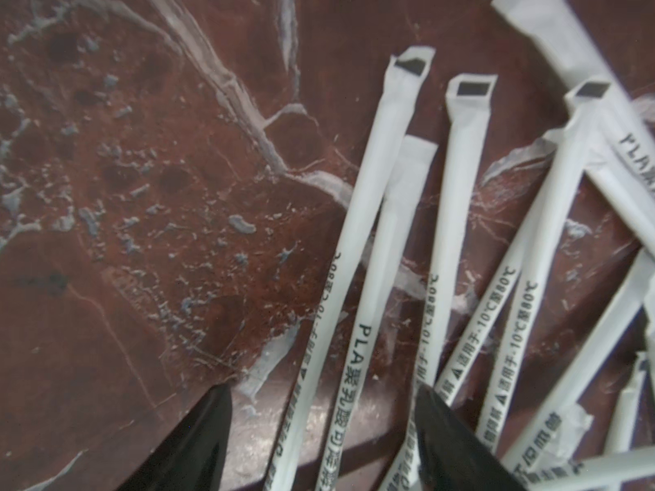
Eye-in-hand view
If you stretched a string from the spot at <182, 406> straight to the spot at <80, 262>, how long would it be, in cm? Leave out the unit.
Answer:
6.2
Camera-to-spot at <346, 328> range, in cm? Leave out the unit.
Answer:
10.9
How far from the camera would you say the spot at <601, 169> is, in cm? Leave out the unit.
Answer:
10.8
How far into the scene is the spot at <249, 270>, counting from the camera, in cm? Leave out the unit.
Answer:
10.4
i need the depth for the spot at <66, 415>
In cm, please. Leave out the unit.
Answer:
10.0
